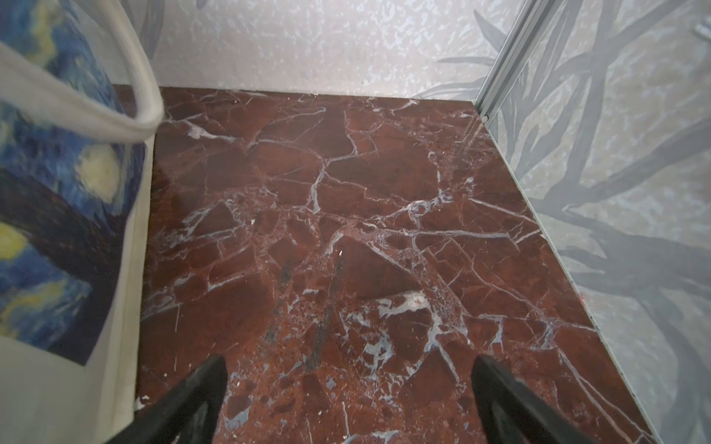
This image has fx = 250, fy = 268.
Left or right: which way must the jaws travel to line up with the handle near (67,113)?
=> Left
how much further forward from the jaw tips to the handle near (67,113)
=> 45 millimetres
